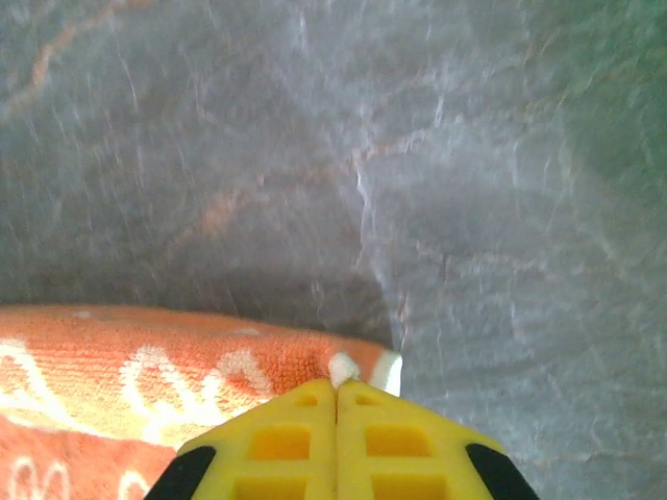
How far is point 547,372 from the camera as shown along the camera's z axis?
0.139 metres

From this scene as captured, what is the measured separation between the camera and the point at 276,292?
0.162m

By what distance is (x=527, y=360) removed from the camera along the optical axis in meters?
0.140

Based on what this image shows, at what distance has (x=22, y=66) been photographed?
0.189 metres

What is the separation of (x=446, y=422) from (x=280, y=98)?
0.432 ft

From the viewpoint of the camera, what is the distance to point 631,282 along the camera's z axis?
13.2cm

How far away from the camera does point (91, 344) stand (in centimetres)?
13.8

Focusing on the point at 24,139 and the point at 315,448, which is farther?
the point at 24,139

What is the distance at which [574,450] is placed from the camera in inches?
5.42

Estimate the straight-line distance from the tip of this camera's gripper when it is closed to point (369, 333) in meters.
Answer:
0.061

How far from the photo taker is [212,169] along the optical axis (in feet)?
0.548

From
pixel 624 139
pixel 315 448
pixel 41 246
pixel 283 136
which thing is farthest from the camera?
pixel 41 246

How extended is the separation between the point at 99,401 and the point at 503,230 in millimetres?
150

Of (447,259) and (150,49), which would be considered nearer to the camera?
(447,259)

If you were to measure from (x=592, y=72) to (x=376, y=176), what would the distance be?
3.09 inches

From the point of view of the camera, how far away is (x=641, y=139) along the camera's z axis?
0.130m

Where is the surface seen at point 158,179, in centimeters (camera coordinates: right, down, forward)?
(-7.6, -2.9, 17.3)

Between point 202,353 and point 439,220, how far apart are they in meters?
0.092

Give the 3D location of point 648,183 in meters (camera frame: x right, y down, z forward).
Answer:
(0.100, -0.020, 0.130)

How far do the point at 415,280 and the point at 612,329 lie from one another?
6.6 centimetres

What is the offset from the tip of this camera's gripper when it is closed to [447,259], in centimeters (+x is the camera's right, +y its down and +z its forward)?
(3.9, -3.0, 5.2)

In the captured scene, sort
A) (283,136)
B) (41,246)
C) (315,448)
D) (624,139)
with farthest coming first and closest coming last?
(41,246), (283,136), (624,139), (315,448)

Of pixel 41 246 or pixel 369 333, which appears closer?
pixel 369 333

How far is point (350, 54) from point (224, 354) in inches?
4.56

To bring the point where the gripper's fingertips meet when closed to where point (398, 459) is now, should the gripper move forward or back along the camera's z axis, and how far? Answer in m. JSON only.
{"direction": "back", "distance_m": 0.033}

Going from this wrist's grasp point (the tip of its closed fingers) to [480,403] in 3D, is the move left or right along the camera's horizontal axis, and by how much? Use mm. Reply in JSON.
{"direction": "right", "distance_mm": 51}

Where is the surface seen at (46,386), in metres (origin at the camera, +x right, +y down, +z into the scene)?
(-0.101, 0.049, 0.140)
